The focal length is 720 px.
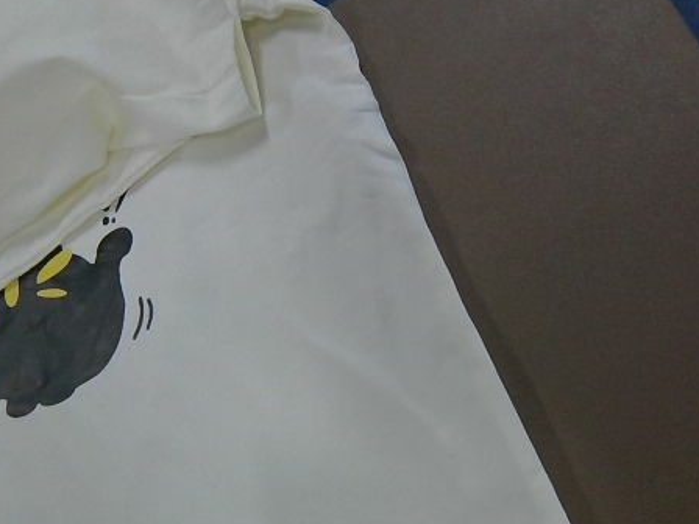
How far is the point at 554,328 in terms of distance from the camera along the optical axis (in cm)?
27.6

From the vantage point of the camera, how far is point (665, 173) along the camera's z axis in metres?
0.269

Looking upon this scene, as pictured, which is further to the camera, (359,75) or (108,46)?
(108,46)

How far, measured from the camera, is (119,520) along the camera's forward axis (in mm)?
351

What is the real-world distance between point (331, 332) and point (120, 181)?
0.159m

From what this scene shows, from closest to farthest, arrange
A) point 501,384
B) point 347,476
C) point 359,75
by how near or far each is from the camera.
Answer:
point 501,384, point 347,476, point 359,75

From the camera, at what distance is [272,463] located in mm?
318

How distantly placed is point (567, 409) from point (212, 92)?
9.19 inches

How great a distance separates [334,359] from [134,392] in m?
0.112

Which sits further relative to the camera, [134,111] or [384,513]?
[134,111]

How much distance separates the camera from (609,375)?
0.262 m

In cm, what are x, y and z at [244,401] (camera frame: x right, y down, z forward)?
(-4.8, 6.4, 33.2)

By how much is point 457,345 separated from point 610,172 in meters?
0.092

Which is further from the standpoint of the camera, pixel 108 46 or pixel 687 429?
pixel 108 46

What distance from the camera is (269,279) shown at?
0.342 meters

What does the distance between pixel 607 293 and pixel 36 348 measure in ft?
0.991

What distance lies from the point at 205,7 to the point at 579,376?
268 mm

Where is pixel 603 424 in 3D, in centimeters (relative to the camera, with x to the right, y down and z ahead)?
(9.4, 6.0, 25.9)

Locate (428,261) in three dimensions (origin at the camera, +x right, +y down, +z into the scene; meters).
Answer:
(0.034, 0.000, 0.306)

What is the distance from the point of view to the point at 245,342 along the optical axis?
0.339 metres

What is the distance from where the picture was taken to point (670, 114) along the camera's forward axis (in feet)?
0.897

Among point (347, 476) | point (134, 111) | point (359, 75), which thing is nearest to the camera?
point (347, 476)

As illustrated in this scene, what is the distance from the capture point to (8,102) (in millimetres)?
401
